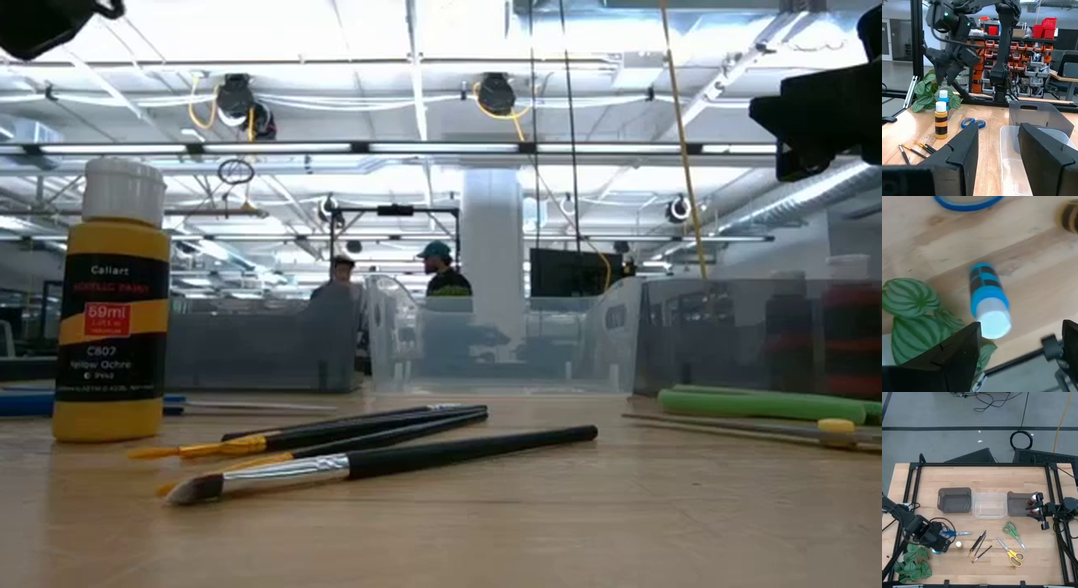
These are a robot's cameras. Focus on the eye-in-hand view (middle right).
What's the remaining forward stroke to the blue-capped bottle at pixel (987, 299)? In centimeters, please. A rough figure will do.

4cm more.

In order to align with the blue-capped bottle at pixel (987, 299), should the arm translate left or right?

Confirmed: left.

